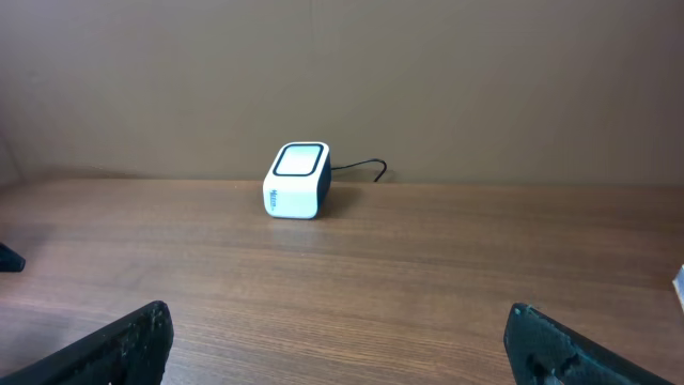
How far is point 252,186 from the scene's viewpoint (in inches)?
26.67

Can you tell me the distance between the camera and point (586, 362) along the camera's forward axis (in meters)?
0.065

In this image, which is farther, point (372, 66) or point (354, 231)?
point (372, 66)

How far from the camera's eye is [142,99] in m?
0.702

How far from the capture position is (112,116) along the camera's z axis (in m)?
0.737

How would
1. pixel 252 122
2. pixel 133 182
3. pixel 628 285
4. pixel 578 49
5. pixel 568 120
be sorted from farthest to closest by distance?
pixel 133 182 > pixel 252 122 > pixel 568 120 > pixel 578 49 > pixel 628 285

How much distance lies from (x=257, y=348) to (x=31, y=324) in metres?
0.271

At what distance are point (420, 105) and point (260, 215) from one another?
1.046 ft

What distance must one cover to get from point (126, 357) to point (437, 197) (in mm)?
529

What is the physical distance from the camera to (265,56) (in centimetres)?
60.1

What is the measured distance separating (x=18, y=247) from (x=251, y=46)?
19.49 inches

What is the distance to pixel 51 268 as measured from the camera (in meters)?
0.480

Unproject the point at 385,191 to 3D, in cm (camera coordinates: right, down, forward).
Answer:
(8.0, 0.0, 59.7)

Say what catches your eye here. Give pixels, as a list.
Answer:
- thin black cable (382, 172)

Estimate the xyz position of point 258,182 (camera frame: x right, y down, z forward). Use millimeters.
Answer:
(-160, -19, 691)

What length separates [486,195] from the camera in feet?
1.817

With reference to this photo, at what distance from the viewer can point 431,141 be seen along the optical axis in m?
0.595

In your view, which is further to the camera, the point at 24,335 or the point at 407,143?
the point at 407,143
